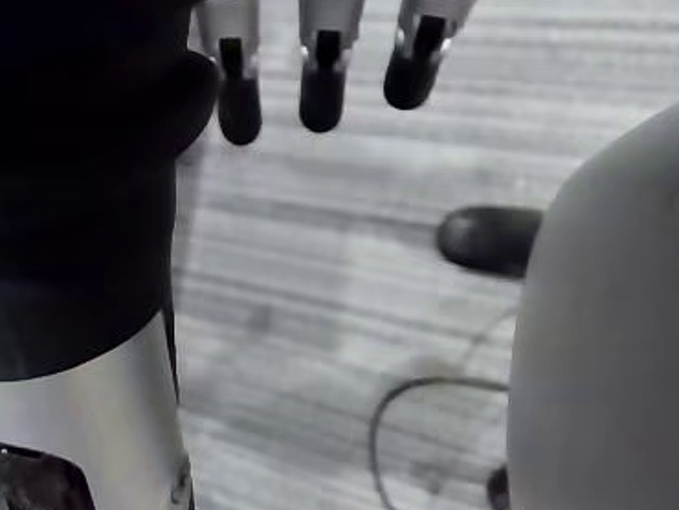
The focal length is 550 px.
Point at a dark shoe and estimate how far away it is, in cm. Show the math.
Position in the image: (481, 237)
Endpoints: (481, 269), (492, 208)
Size in the image = sqrt((492 - 481)^2 + (269 - 208)^2) = 62 px
True size: about 6.2 cm
Distance from the camera = focal length * true size / size in the image = 550 * 6.2 / 62 = 55.0 cm
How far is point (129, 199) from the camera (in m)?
0.06
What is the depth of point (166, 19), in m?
0.06
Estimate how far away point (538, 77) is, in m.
0.54
